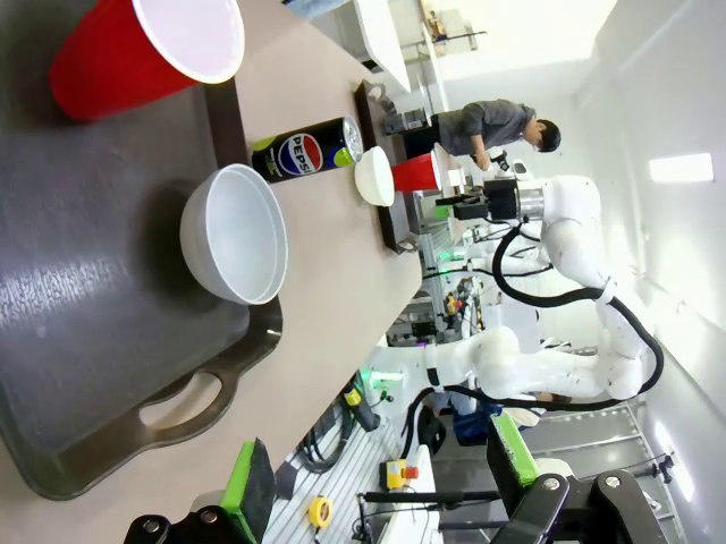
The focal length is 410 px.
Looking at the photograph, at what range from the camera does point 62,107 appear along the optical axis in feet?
0.679

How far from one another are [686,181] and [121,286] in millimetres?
3797

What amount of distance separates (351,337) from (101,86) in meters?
0.516

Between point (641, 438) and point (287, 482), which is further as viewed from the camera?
point (641, 438)

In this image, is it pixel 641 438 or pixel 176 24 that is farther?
pixel 641 438

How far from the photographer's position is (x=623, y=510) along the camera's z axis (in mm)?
71

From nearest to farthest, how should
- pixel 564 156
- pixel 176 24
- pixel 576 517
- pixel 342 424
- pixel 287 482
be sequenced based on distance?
1. pixel 576 517
2. pixel 176 24
3. pixel 287 482
4. pixel 342 424
5. pixel 564 156

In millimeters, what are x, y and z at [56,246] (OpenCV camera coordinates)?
(-185, -21, 209)

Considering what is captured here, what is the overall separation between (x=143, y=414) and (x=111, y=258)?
0.370 ft

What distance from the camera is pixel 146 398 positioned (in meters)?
0.268

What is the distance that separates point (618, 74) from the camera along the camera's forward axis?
3.237 m

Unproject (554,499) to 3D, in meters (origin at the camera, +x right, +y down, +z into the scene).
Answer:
(0.047, 0.052, 0.080)

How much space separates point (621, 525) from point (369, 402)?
102.3 cm

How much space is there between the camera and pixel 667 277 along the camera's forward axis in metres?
3.041

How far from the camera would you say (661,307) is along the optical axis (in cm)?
323.7

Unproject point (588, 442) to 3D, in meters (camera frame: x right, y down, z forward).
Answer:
(2.562, 1.770, 3.760)

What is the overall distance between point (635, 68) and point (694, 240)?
173.6cm

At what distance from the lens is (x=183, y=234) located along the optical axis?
292 mm

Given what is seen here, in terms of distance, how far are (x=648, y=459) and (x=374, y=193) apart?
4.376m

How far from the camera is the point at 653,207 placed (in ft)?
10.276

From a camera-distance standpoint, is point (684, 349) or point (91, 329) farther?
point (684, 349)

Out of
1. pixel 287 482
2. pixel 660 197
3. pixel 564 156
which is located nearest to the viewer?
pixel 287 482

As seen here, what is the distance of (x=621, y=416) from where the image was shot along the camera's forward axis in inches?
152.03
